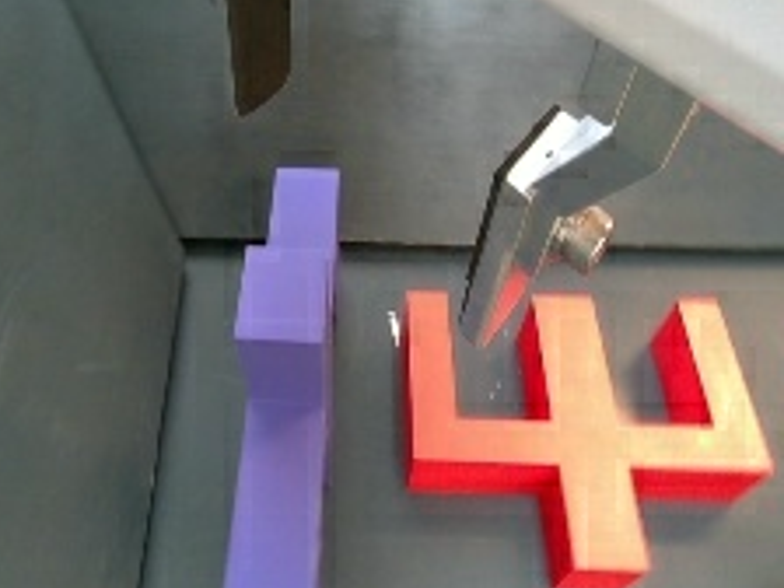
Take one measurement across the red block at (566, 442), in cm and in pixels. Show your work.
Real size ≈ 15.7 cm
Edges: (408, 438), (765, 448)
Apparent size = sqrt((765 - 408)^2 + (448 - 438)^2) = 357 px
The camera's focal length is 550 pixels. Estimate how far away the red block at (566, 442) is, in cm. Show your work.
Distance from the camera = focal length * real size / apparent size = 550 * 15.7 / 357 = 24.2 cm
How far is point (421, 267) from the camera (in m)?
0.322
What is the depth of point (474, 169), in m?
0.311
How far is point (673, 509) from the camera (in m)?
0.258
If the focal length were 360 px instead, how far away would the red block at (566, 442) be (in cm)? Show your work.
Distance from the camera = focal length * real size / apparent size = 360 * 15.7 / 357 = 15.8 cm
